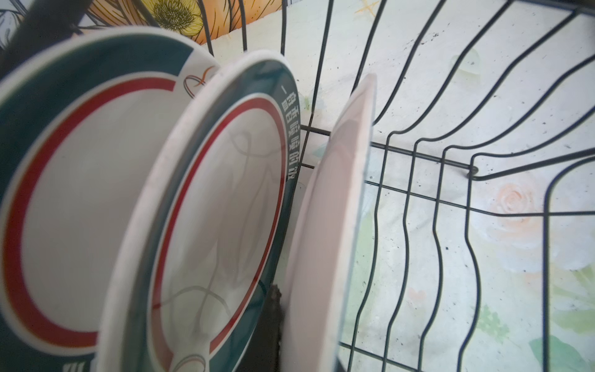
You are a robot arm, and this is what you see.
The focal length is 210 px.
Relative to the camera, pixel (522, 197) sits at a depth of 21.2 cm.
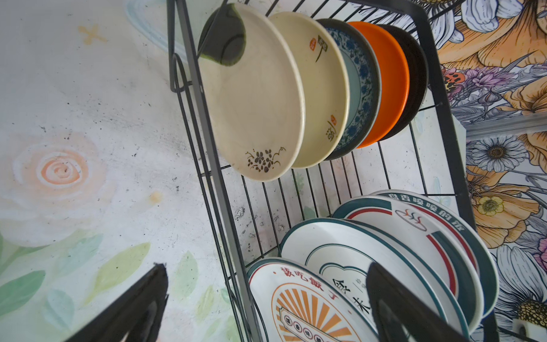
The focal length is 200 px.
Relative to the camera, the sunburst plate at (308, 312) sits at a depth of 19.9 cm.
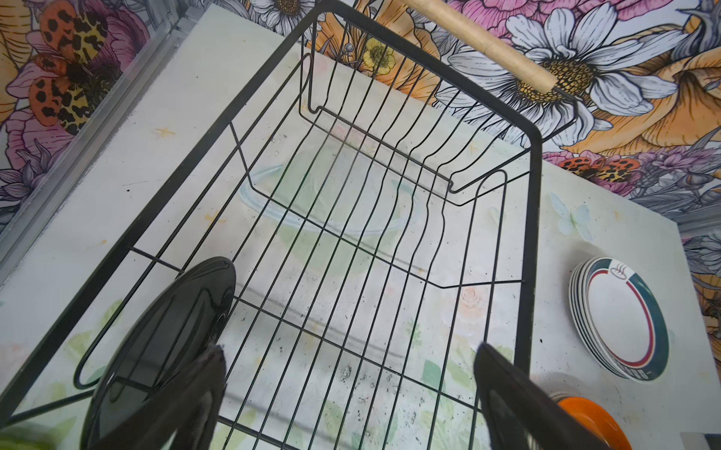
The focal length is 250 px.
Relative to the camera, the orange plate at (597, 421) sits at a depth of 35.6 cm.
